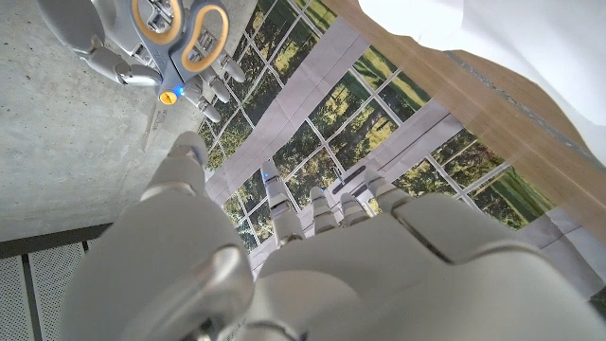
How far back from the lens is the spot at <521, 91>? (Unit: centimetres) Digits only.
25.3
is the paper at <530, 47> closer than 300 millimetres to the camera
Yes.
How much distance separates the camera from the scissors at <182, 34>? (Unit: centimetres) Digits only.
19.8
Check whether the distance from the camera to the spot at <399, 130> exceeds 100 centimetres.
No.
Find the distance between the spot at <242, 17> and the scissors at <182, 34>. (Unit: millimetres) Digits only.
828
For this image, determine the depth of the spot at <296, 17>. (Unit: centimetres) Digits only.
76.1
